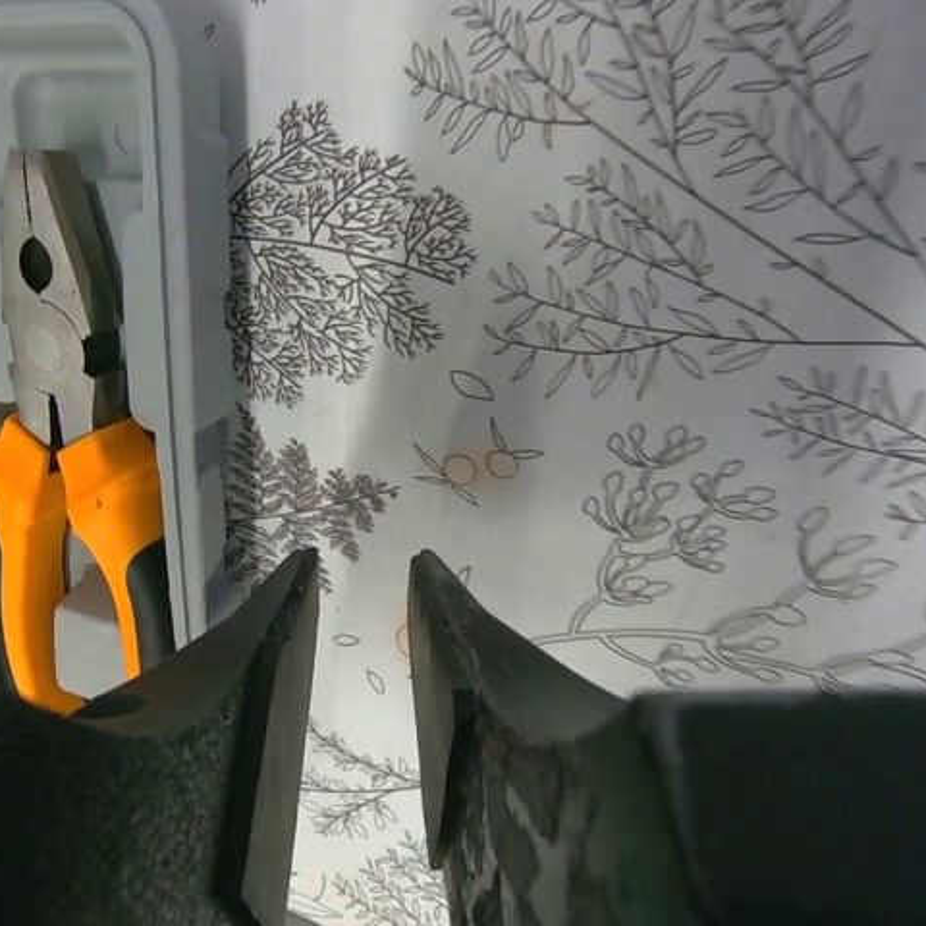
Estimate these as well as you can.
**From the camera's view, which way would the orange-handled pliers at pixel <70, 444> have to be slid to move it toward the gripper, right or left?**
right

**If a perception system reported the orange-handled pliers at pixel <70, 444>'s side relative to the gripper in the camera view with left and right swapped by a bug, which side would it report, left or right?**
right

